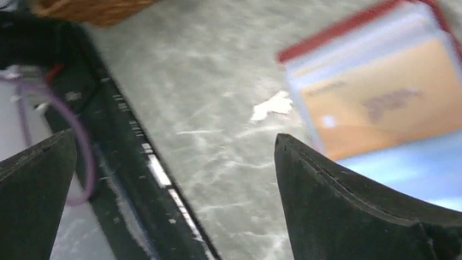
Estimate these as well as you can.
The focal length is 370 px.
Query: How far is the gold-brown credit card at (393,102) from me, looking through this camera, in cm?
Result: 22.2
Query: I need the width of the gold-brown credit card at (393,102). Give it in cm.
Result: 5.3
